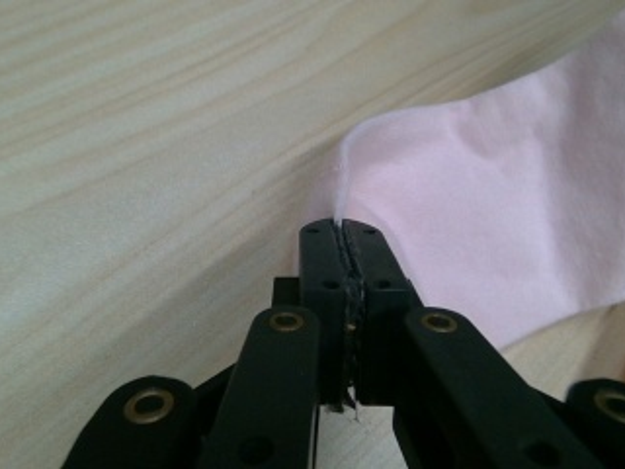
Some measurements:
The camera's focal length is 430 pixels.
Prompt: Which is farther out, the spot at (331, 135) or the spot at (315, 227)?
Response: the spot at (331, 135)

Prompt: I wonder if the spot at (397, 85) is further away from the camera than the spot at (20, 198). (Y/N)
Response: Y

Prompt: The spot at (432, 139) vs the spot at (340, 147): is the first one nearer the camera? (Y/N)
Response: N

